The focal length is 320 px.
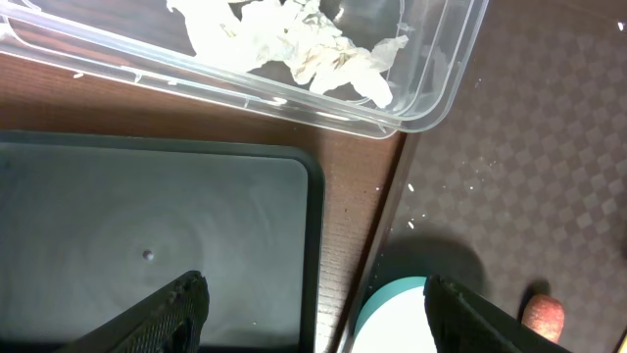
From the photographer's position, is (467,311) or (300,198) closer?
(467,311)

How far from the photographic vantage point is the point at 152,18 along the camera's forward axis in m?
0.242

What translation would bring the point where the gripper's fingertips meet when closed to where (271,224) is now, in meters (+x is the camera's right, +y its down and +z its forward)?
(-0.034, 0.004, 0.161)

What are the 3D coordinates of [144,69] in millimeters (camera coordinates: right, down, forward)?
(-132, -83, 243)

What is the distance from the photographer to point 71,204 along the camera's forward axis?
248 millimetres

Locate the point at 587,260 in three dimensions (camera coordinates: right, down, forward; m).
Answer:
(0.236, 0.072, 0.274)

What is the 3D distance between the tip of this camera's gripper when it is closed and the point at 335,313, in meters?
0.190

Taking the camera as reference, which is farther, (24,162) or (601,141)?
(601,141)

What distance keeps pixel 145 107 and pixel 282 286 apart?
0.589ft

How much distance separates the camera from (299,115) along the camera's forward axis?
0.252 meters

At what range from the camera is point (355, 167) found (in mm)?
259

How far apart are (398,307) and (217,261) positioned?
14.6cm

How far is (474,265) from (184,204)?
245mm

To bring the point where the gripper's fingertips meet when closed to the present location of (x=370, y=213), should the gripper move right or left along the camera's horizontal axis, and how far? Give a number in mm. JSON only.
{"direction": "right", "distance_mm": 46}

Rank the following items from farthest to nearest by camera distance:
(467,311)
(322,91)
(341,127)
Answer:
(341,127) > (322,91) > (467,311)

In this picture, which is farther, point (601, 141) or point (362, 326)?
point (601, 141)

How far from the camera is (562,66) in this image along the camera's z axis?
0.260m

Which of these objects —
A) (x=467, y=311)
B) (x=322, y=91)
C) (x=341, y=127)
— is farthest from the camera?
(x=341, y=127)

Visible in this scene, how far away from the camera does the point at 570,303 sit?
0.903 ft

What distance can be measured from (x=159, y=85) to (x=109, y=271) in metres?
0.152

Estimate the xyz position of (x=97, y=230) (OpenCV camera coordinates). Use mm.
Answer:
(-173, 42, 250)

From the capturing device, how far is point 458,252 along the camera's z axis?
0.267 metres

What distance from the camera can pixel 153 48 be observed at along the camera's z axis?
0.242 metres

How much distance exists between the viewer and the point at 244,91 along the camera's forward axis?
24.8 centimetres

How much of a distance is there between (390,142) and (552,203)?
150 millimetres

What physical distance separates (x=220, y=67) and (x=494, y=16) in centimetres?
21.9

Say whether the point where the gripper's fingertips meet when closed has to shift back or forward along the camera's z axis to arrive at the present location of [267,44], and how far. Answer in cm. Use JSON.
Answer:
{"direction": "forward", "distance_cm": 10.0}
